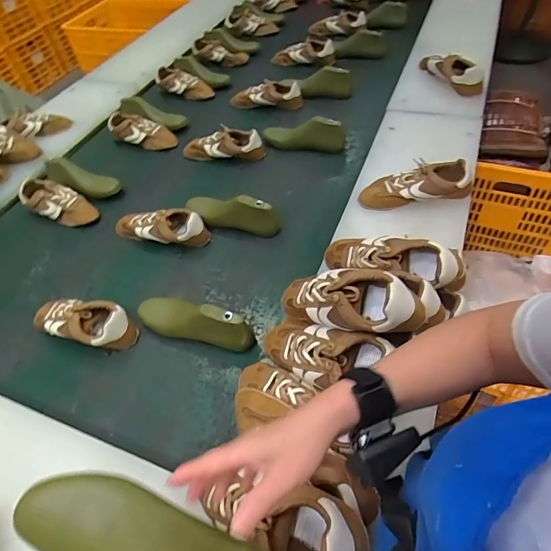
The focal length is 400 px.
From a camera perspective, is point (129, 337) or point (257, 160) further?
point (257, 160)

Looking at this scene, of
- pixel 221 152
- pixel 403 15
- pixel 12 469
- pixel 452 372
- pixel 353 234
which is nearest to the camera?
pixel 452 372

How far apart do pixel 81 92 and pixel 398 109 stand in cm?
101.7

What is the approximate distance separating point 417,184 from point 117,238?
673 millimetres

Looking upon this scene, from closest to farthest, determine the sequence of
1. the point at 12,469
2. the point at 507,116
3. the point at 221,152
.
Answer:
the point at 12,469, the point at 221,152, the point at 507,116

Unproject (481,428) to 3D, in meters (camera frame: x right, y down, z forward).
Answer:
(0.120, 0.089, 0.233)

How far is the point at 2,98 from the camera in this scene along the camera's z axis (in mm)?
1376

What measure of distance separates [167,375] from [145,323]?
0.371ft

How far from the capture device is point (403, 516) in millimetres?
323

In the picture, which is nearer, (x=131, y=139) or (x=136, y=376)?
(x=136, y=376)

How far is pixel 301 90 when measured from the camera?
1244 mm

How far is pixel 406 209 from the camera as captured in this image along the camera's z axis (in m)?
0.834

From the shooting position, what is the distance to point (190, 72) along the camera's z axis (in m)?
1.386

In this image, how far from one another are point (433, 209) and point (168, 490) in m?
0.706

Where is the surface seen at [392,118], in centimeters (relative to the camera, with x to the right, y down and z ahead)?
(31.1, -41.9, 106.9)

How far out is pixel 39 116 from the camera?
1172mm

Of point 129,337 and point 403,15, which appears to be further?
point 403,15

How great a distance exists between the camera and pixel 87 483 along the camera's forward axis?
0.362 m

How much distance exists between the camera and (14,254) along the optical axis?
0.963m

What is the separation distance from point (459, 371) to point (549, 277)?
0.937 m

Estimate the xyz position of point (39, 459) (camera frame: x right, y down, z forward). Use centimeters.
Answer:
(-34.5, 26.9, 58.5)

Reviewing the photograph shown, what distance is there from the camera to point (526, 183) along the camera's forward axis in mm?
1069

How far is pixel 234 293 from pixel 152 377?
0.217m
